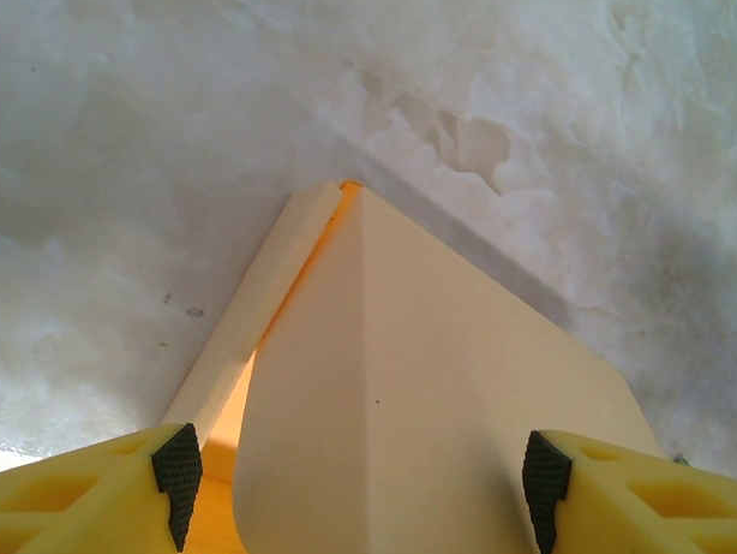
Prompt: what depth is pixel x=485, y=508 at
A rough figure will do. Use a full sentence.
Response: The range from the camera to pixel x=485, y=508 is 3 inches.

Prompt: what depth is pixel x=703, y=526 at
A rough figure will do. Use a full sentence.
Response: The range from the camera to pixel x=703, y=526 is 2 inches.

Prompt: what depth is pixel x=101, y=254 at
A rough figure will do. Use a full sentence.
Response: The range from the camera to pixel x=101, y=254 is 5 inches.

Prompt: what depth is pixel x=259, y=64 at
A rough figure will do. Use a full sentence.
Response: The range from the camera to pixel x=259, y=64 is 6 inches.

Prompt: what depth is pixel x=46, y=125 at
A rough figure will do. Use a full sentence.
Response: The range from the camera to pixel x=46, y=125 is 5 inches.

Prompt: what depth is pixel x=423, y=212 at
A rough figure will do. Use a full sentence.
Response: The range from the camera to pixel x=423, y=212 is 7 inches.

